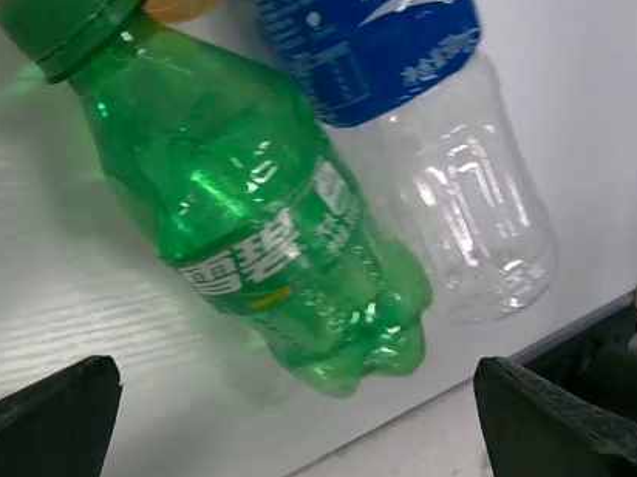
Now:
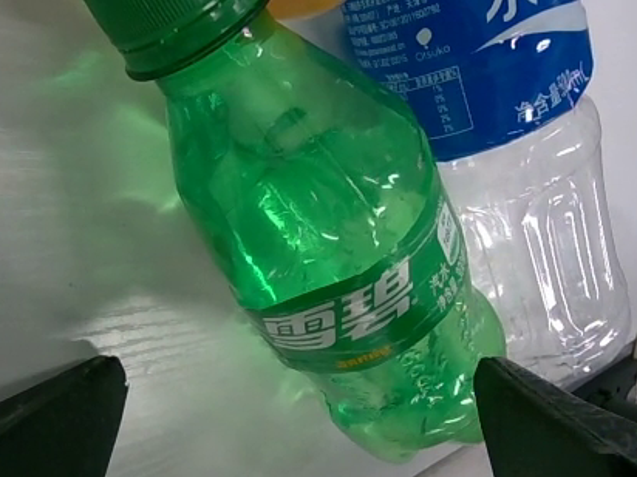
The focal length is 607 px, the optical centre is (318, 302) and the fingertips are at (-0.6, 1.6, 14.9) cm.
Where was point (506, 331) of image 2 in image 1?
[430, 274]
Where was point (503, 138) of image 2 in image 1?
[396, 101]
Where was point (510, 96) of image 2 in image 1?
[396, 63]
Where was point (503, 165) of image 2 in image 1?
[400, 126]
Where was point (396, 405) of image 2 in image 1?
[323, 342]
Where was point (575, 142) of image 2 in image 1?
[468, 99]
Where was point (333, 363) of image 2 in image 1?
[247, 304]
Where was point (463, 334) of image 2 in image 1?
[368, 275]
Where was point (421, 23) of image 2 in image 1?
[308, 8]
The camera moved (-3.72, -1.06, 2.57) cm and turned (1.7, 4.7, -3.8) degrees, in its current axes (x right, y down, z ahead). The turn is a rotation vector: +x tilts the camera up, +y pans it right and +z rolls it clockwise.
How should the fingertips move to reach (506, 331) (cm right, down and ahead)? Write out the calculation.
Match in image 1: (430, 274)
Lens distortion: small
Corrected for the turn = (430, 274) rotated by (-1.7, -4.7, 3.8) degrees = (380, 298)
Shift in x = 380 - 506 = -126 px
Pixels from centre = 380 - 318 = 62 px
Depth = (focal length * move right - pixels from centre * move ahead) / shift = (607 * (-3.72) - 62 * 2.57) / (-126) = (-2258.04 - 159.34) / (-126) = -2417.38 / (-126) = 19.2 cm
Right of the camera = (x - centre x) * depth / focal length = (506 - 318) * 19.2 / 607 = 5.9 cm
Down from the camera = (y - centre y) * depth / focal length = (331 - 302) * 19.2 / 607 = 0.9 cm
From the fingertips = (right, down, depth) - fingertips = (5.9, 0.9, 19.2) - (-0.6, 1.6, 14.9) = (6.5, -0.7, 4.3) cm
Between the fingers? no
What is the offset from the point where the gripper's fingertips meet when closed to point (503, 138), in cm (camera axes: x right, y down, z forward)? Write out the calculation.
Match in image 1: (396, 101)
Lens distortion: small
Corrected for the turn = (396, 101) rotated by (-1.7, -4.7, 3.8) degrees = (358, 126)
Shift in x = 358 - 503 = -145 px
Pixels from centre = 358 - 318 = 40 px
Depth = (focal length * move right - pixels from centre * move ahead) / shift = (607 * (-3.72) - 40 * 2.57) / (-145) = (-2258.04 - 102.8) / (-145) = -2360.84 / (-145) = 16.3 cm
Right of the camera = (x - centre x) * depth / focal length = (503 - 318) * 16.3 / 607 = 5.0 cm
Down from the camera = (y - centre y) * depth / focal length = (138 - 302) * 16.3 / 607 = -4.4 cm
From the fingertips = (right, down, depth) - fingertips = (5.0, -4.4, 16.3) - (-0.6, 1.6, 14.9) = (5.6, -6.0, 1.4) cm
Between the fingers? no
